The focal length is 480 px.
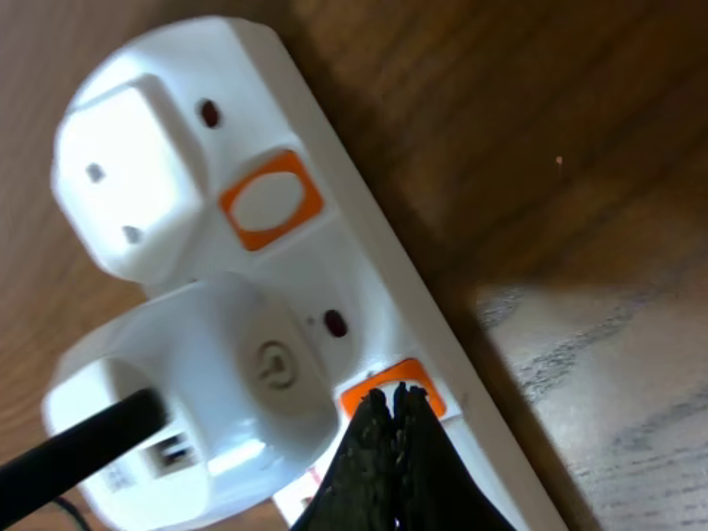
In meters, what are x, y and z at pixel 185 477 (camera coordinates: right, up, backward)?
(-0.032, -0.041, -0.094)

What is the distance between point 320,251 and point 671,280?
0.07m

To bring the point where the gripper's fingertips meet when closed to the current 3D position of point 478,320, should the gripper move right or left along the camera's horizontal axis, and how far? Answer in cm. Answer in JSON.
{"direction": "right", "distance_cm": 2.7}

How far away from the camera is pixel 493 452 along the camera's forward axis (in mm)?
112

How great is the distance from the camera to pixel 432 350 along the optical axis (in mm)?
111

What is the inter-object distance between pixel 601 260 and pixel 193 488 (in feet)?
0.31

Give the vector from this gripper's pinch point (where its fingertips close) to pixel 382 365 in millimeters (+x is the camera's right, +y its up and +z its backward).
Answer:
(2, 11, -16)

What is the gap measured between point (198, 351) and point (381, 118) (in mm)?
68

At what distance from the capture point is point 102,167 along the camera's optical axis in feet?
0.41

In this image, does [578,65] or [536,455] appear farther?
[536,455]

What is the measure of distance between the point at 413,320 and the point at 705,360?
6.2 cm

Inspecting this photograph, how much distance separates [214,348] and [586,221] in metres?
0.08

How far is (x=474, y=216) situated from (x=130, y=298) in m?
0.14

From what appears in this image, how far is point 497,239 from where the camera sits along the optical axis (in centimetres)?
11.0

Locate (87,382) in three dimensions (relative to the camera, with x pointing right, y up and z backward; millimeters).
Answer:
(-54, -24, -100)

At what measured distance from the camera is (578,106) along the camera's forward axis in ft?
0.31

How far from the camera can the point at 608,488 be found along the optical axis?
11.6cm

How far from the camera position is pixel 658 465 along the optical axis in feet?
0.35

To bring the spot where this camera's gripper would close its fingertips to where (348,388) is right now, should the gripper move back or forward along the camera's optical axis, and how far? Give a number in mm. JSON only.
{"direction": "forward", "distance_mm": 18}

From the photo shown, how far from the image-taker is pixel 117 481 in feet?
0.35

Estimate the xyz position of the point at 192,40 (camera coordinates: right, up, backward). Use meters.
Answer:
(-0.036, 0.051, -0.109)

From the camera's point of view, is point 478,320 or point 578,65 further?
point 478,320

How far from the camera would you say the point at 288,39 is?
4.76 inches

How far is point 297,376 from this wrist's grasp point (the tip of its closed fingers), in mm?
20

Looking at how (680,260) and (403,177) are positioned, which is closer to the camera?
(680,260)
